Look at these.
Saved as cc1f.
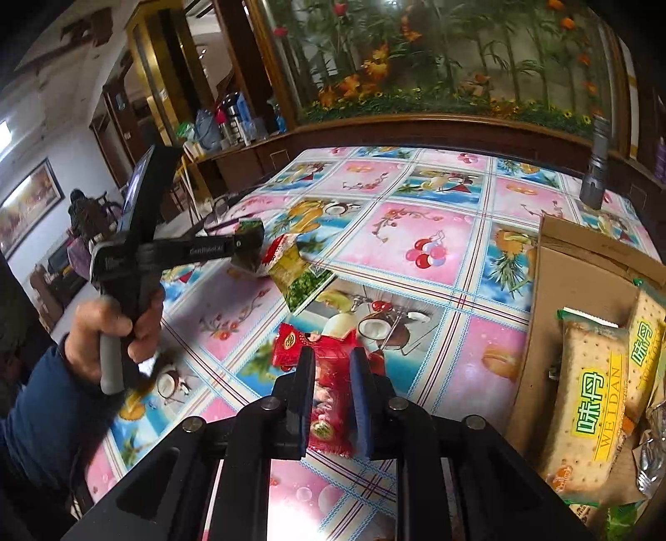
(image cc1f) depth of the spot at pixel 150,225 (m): 0.155
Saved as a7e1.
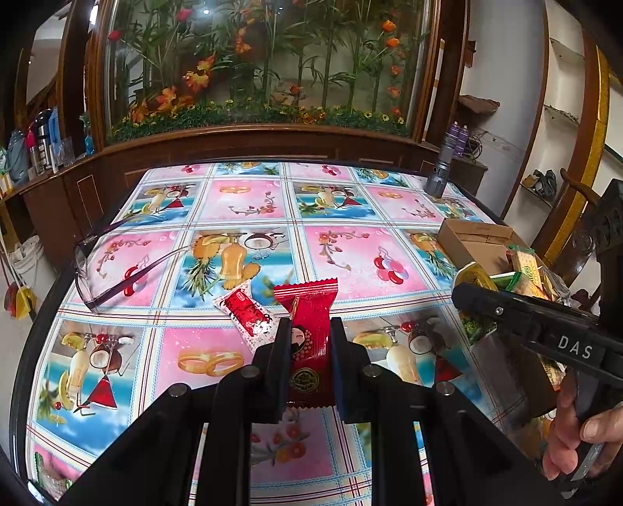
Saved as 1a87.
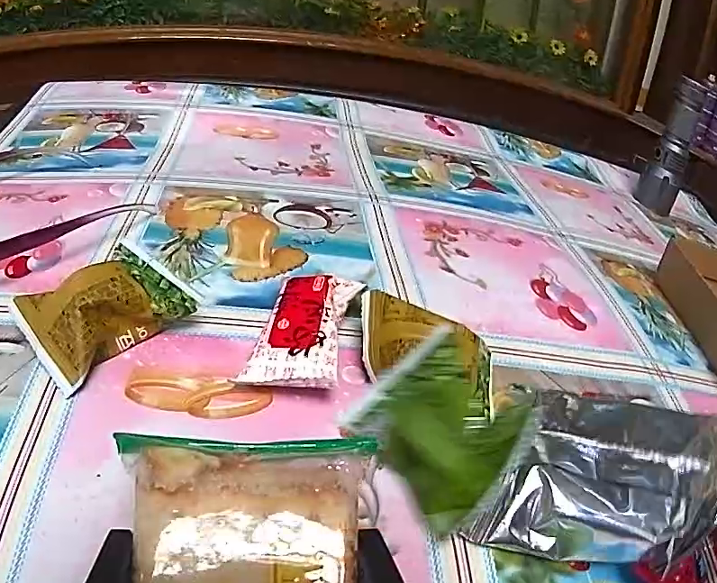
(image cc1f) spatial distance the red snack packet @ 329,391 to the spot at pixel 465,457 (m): 0.091
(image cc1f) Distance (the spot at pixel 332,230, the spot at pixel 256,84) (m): 1.511
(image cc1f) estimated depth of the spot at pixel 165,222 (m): 3.094
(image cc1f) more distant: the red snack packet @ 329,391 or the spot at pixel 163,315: spot at pixel 163,315
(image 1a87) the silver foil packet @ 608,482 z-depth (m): 0.157
